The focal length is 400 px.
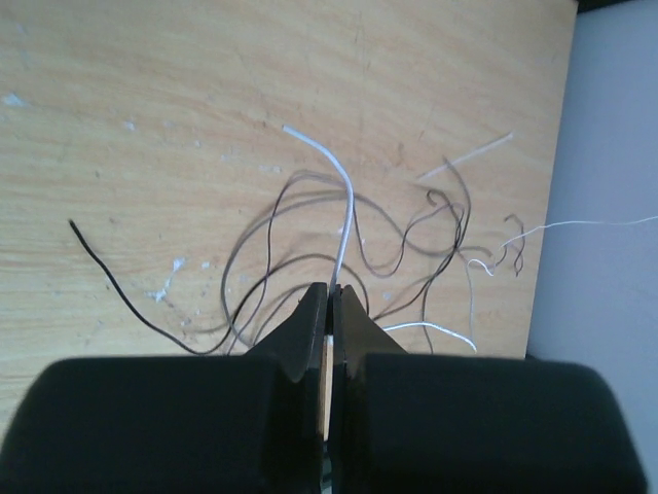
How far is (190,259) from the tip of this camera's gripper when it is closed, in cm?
21.8

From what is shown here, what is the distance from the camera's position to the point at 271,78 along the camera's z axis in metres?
0.364

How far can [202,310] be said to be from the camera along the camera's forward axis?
350mm

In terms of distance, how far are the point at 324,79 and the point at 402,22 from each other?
141mm

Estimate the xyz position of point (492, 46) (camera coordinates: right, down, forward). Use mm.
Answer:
(240, -295, 586)

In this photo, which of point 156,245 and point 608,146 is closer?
point 156,245

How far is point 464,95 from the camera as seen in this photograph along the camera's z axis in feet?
1.823

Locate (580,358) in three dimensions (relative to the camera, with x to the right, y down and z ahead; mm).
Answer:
(500, 220, 794)

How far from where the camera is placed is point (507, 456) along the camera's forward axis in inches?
1.15

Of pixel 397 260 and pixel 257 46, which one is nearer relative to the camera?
pixel 257 46

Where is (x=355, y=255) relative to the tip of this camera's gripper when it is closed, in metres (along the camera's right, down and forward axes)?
(0.036, -0.009, 0.312)

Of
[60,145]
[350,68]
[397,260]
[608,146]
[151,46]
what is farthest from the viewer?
[608,146]

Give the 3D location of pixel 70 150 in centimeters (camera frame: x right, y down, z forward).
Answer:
(-17.7, -6.6, 27.2)

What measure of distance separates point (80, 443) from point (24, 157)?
29.7cm

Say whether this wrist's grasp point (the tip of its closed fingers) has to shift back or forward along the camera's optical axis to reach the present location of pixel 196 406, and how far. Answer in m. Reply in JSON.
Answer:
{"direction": "back", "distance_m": 0.118}

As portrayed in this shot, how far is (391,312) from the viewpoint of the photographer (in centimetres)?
51.6

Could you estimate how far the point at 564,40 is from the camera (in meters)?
0.735

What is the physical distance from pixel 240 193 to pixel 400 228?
0.226m

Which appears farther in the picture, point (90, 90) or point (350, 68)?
point (350, 68)

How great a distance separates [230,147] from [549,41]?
64.8 cm

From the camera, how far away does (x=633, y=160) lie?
2.404ft

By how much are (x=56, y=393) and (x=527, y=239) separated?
810 mm

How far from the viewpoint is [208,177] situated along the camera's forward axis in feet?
1.108

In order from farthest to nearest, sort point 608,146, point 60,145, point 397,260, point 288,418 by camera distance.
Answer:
point 608,146, point 397,260, point 60,145, point 288,418

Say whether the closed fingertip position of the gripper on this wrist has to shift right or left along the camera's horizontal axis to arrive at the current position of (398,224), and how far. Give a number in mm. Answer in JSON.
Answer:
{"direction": "right", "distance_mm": 92}

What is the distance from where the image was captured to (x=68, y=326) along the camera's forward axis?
0.285 m

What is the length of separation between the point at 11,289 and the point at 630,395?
927mm
